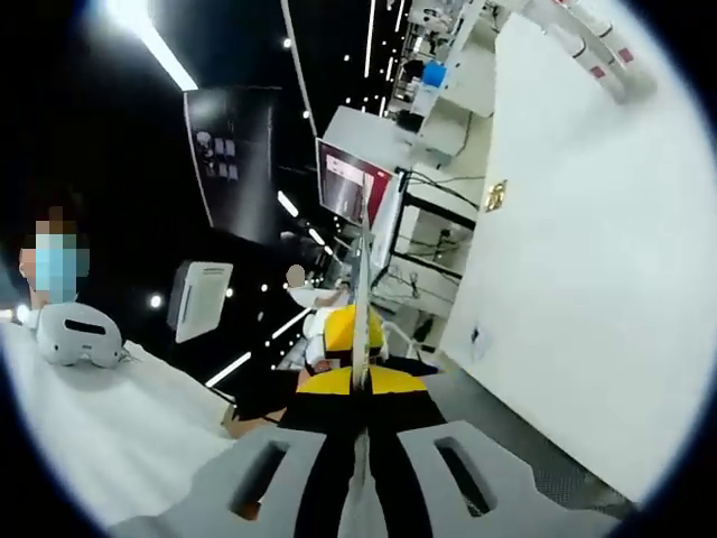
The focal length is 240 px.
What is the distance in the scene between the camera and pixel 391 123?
4.067 metres

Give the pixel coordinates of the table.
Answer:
[571, 279]

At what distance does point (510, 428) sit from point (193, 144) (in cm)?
99.0

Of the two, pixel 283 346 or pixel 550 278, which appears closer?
pixel 550 278

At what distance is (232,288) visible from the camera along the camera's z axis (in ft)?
11.094

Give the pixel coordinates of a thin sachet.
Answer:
(361,294)

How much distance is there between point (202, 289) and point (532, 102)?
2.934 metres

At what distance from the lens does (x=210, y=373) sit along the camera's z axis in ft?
10.446

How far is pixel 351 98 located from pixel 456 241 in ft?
14.925

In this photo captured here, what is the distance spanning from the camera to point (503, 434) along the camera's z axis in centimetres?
17.6

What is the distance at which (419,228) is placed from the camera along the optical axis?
2257 millimetres

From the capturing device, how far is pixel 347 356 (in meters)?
0.191

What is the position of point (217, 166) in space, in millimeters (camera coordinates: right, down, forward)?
(-467, -321, 626)

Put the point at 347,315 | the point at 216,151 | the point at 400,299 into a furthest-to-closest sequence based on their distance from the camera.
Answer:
the point at 400,299
the point at 216,151
the point at 347,315

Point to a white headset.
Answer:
(76, 333)

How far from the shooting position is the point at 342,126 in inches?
166.67

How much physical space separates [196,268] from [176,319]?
1.978 feet

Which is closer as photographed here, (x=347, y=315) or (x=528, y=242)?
(x=347, y=315)

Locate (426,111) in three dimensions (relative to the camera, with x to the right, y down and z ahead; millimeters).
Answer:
(928, -2163, 2756)

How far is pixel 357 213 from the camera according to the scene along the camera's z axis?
0.804 meters
